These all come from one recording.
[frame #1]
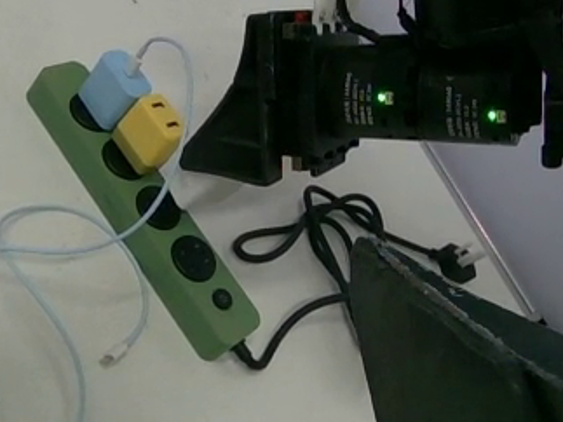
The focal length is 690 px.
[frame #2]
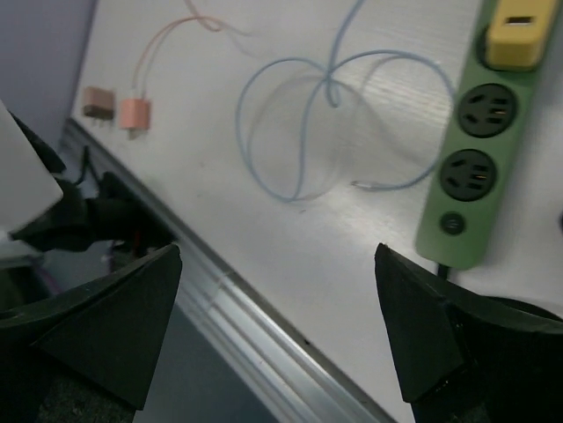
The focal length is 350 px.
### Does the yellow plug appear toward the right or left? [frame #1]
left

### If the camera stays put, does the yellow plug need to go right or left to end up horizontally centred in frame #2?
left

